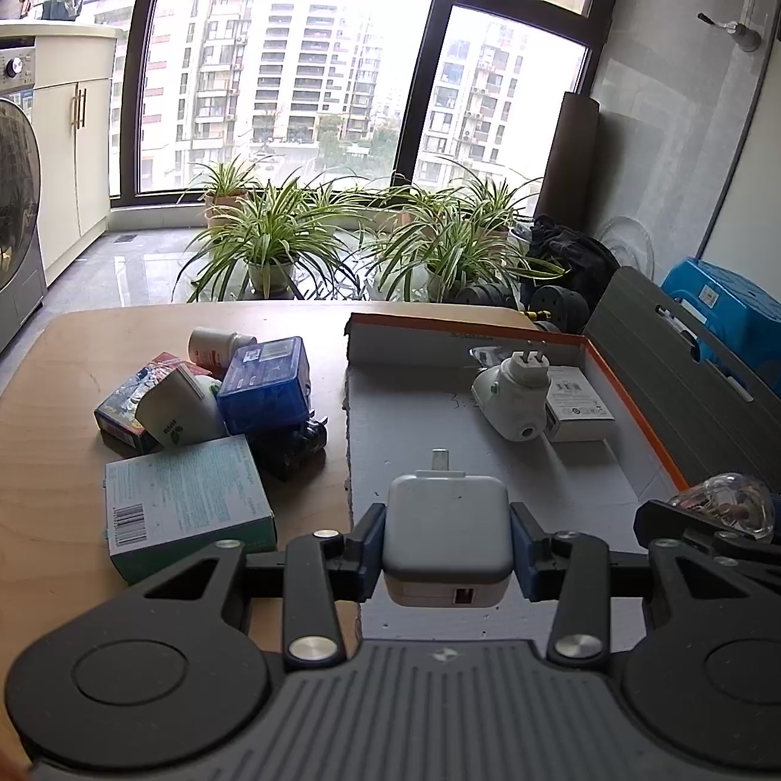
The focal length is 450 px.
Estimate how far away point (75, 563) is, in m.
0.191
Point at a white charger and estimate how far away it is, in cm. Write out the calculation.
Position in the image: (446, 534)
Edge pixels: (385, 529), (510, 529)
Span in pixels = 510 - 385 = 125 px
Physical span ~ 3.7 cm
Distance = focal length * physical span / span in pixels = 450 * 3.7 / 125 = 13.3 cm
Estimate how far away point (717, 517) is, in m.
0.138
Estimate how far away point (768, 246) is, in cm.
91.1
